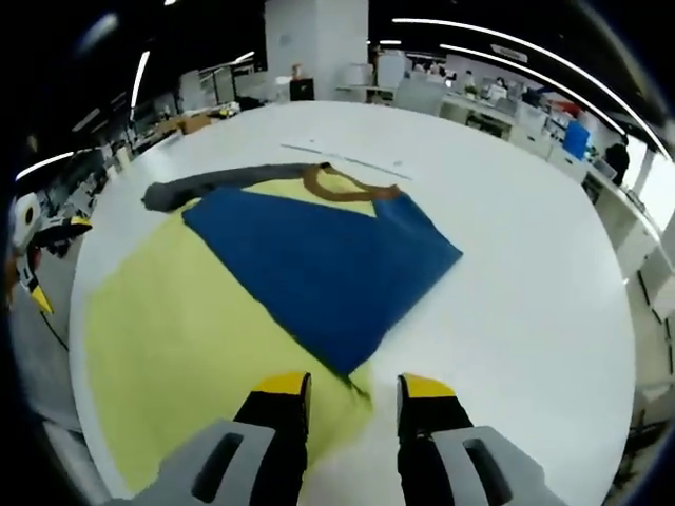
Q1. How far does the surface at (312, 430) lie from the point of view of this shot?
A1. 0.107 metres.

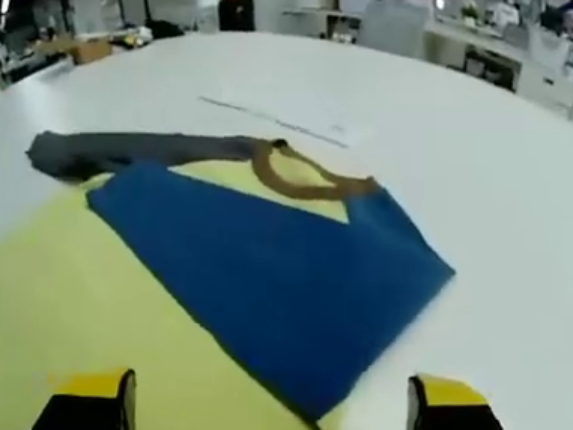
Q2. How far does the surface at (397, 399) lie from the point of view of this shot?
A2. 0.154 metres.

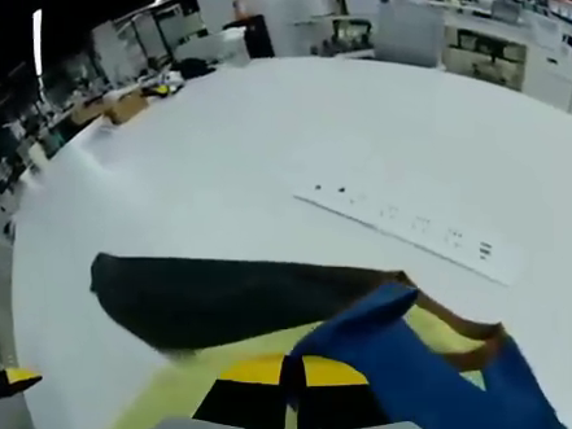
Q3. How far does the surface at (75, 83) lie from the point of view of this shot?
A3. 4.005 metres.

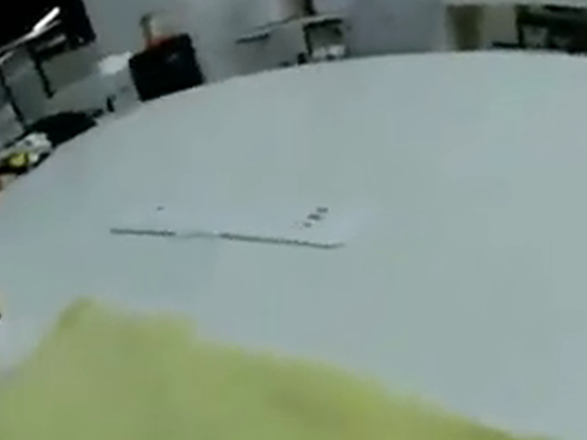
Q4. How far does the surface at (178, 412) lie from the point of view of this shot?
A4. 0.225 metres.

